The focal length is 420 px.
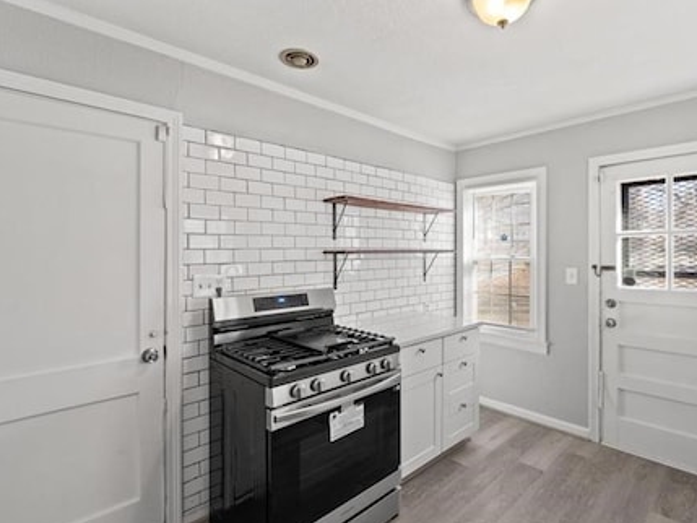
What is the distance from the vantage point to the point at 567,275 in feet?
9.90

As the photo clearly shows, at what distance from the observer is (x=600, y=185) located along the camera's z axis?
281cm

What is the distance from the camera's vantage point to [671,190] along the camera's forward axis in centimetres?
249

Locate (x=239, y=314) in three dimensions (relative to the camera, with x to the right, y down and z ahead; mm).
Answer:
(-554, 274, 2264)

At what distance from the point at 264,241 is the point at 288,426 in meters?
1.09

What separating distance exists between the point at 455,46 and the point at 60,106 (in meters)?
1.76

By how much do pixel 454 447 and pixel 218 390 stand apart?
1718mm

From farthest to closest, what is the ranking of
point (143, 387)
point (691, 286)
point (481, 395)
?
point (481, 395) → point (691, 286) → point (143, 387)

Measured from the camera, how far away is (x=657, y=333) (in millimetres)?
2580

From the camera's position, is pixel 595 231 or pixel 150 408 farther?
pixel 595 231

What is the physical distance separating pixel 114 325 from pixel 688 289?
3.21m

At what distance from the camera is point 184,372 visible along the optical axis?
2188 mm

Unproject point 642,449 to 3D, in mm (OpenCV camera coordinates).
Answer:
(1980, 1258, 2659)

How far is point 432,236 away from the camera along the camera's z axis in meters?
3.62

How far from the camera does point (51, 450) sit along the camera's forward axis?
1870mm

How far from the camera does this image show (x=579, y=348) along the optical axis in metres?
2.97

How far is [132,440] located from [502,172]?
3.10 meters

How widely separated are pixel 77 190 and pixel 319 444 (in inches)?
58.7

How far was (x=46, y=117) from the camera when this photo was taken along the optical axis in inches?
71.4

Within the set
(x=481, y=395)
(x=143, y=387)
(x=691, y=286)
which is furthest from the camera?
(x=481, y=395)

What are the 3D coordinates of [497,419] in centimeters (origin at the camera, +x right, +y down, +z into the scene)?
(123, 129, 333)

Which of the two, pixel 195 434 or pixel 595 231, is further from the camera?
pixel 595 231

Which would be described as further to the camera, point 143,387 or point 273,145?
point 273,145
